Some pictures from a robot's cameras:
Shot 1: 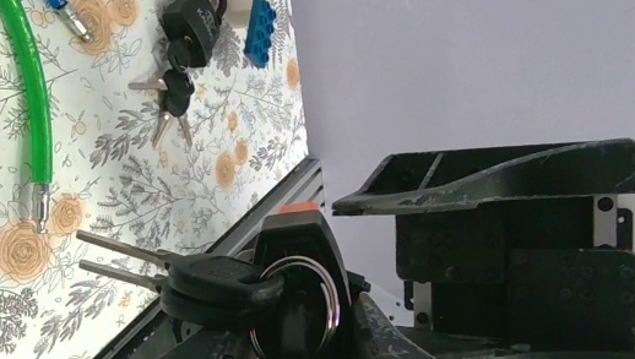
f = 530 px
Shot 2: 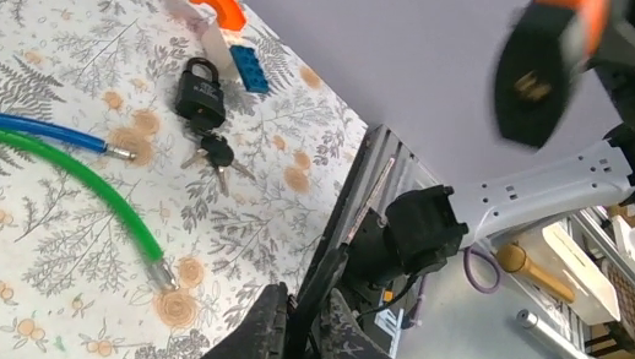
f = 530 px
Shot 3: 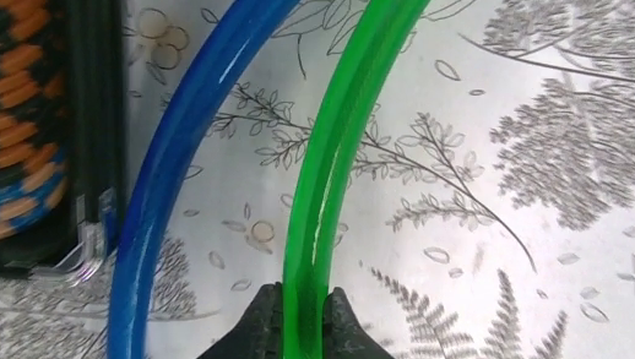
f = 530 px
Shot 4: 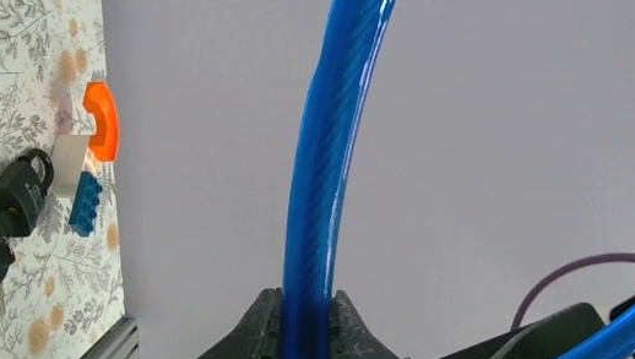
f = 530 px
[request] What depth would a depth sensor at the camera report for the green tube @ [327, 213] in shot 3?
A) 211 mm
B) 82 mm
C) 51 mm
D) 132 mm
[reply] D) 132 mm
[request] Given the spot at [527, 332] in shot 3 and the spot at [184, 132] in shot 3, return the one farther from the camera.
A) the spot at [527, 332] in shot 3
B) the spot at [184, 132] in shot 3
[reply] A) the spot at [527, 332] in shot 3
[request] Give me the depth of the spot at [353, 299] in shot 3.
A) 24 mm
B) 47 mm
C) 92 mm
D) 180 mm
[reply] D) 180 mm
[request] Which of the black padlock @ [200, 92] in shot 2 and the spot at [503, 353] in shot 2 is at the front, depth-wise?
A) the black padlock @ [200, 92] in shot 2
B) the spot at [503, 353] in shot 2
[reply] A) the black padlock @ [200, 92] in shot 2
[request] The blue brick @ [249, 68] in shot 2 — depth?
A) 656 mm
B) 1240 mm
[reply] A) 656 mm
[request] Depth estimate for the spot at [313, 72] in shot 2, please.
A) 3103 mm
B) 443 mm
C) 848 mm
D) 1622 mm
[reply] C) 848 mm
